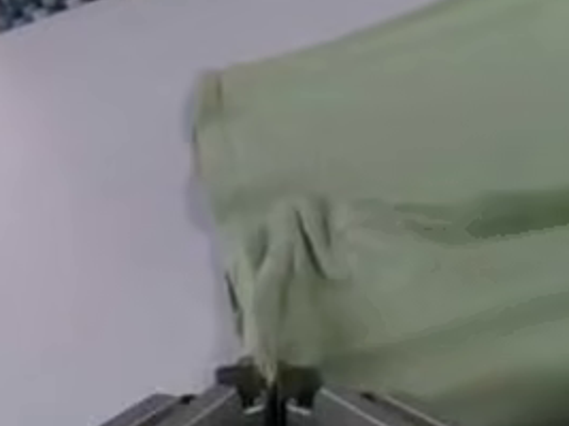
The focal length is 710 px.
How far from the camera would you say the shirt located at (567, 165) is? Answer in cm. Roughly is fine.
~31 cm

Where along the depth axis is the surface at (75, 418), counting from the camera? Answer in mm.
~285 mm

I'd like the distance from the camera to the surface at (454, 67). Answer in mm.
~395 mm

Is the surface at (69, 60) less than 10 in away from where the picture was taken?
no

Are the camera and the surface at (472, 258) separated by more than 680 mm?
no

